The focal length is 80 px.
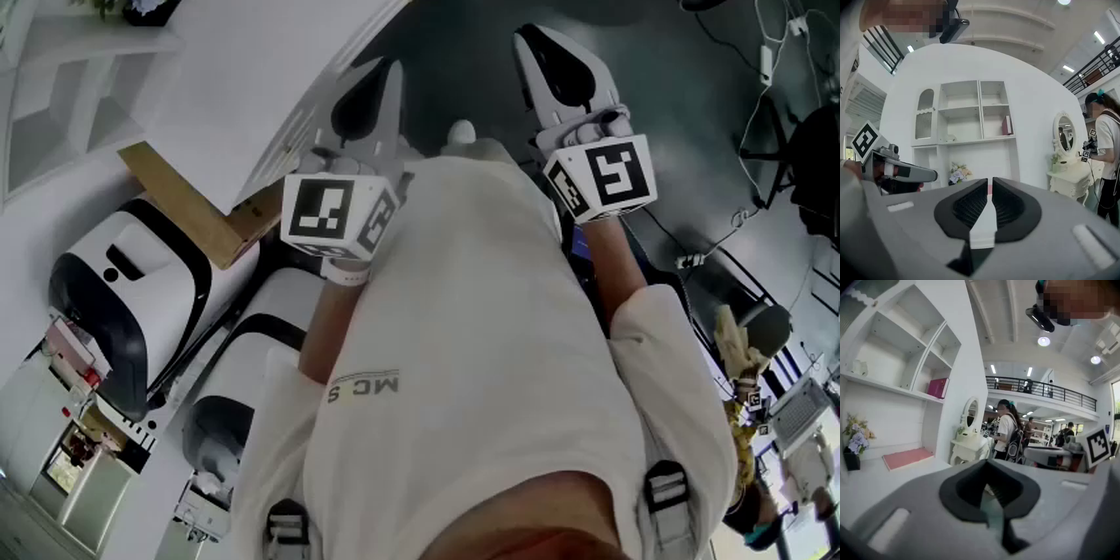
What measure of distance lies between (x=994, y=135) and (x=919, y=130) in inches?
32.02

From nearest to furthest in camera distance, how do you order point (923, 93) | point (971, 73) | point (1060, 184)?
point (1060, 184)
point (923, 93)
point (971, 73)

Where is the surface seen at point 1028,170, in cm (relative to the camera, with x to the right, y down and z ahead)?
(59.5, 38.5, 90.7)

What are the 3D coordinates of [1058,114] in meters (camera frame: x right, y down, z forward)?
(1.149, -0.381, 0.906)

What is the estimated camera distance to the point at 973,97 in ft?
3.336

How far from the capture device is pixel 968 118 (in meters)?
0.998

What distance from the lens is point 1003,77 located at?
104.2 centimetres

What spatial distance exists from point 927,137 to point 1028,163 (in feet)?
3.800

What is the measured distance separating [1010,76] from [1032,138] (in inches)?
38.78

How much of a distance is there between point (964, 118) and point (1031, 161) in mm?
997

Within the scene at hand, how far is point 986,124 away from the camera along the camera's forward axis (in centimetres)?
98.4

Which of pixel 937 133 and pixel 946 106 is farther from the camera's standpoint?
pixel 946 106

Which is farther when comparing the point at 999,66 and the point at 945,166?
the point at 999,66

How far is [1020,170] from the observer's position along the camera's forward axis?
27.44 inches

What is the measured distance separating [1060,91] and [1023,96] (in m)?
0.895

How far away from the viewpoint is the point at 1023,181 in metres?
0.898

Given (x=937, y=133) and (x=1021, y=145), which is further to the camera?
(x=1021, y=145)

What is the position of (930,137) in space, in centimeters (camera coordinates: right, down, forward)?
(-46.3, -1.7, 75.3)

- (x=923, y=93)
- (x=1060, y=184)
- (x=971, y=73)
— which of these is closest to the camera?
(x=1060, y=184)

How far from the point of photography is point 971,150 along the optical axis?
37.89 inches

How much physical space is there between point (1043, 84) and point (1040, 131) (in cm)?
88.0

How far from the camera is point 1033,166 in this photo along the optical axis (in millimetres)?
909

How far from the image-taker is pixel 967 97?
101.9 centimetres
